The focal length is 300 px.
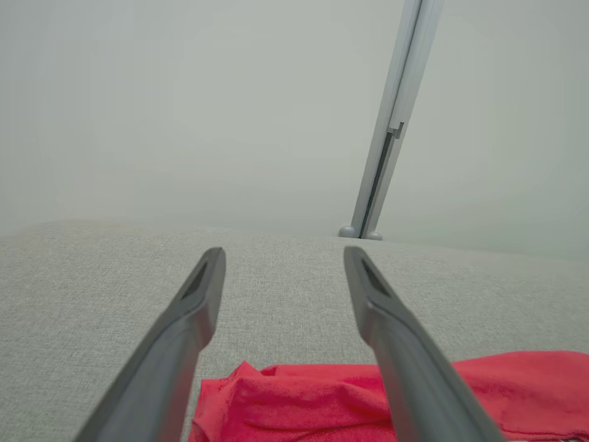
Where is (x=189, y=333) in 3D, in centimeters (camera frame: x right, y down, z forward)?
(-2.5, 2.7, 7.2)

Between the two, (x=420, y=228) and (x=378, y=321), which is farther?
(x=420, y=228)

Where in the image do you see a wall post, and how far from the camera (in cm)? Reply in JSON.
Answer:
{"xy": [389, 122], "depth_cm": 66.8}

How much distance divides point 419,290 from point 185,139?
0.570m

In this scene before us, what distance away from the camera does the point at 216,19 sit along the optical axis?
1.893 ft

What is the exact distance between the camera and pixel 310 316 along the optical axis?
0.889 feet

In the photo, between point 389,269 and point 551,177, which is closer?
point 389,269

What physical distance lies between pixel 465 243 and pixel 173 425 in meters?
0.863

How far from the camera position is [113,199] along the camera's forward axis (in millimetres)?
720

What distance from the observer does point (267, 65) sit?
61.4 centimetres

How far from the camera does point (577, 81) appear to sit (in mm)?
620

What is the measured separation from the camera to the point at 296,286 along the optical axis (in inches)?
12.19

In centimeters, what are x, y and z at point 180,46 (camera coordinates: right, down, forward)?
(-22.3, -34.2, 59.3)

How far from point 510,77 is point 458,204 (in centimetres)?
28.6

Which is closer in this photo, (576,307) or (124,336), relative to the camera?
(124,336)

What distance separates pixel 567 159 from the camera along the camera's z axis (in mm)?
690

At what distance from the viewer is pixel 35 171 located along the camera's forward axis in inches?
26.88

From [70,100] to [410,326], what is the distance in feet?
2.608
